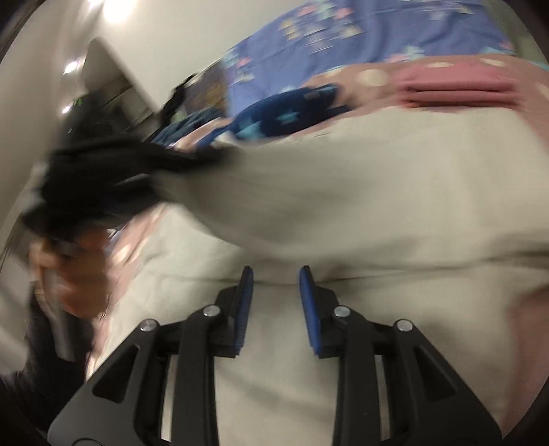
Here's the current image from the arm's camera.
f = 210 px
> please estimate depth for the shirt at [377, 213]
Around 13.0cm
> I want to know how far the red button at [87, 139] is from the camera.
No red button in view
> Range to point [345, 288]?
Around 11.6cm
